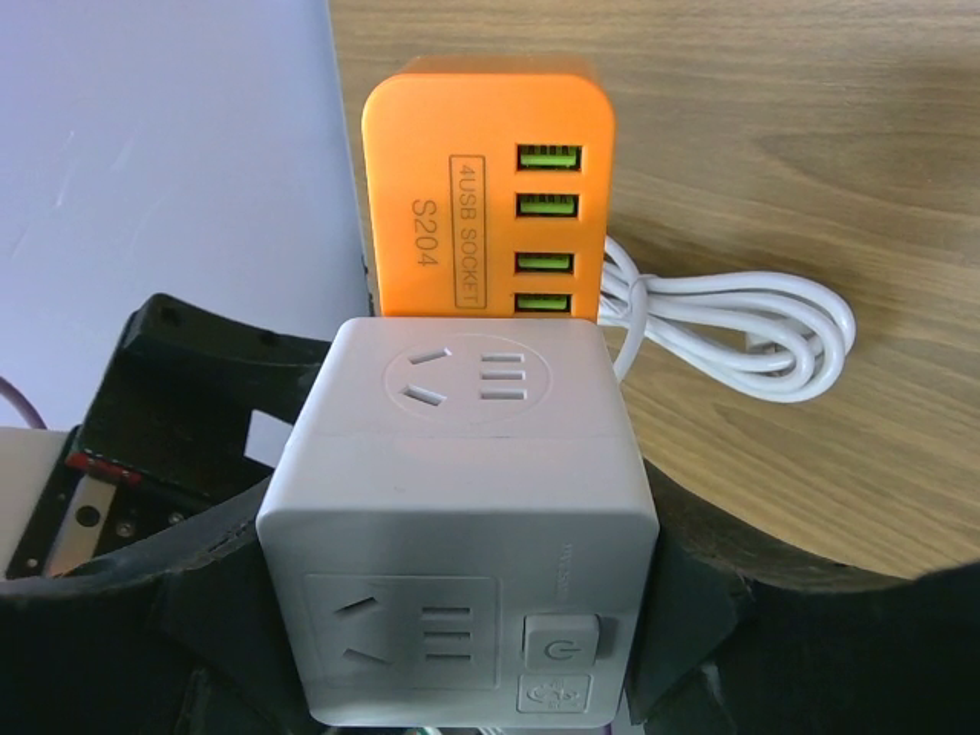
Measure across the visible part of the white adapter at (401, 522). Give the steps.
Real span ≈ 5.6 cm
Edge pixels: (258, 522), (657, 522)
Span in the image = 657 - 258 = 399 px
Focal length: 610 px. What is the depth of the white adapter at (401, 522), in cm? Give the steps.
Depth = focal length × real span / span in the image = 610 × 5.6 / 399 = 8.6 cm
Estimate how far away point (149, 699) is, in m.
0.064
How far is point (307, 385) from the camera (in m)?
0.211
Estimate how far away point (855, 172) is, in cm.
22.4
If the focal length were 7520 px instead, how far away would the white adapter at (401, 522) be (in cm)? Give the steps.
Depth = focal length × real span / span in the image = 7520 × 5.6 / 399 = 105.5 cm
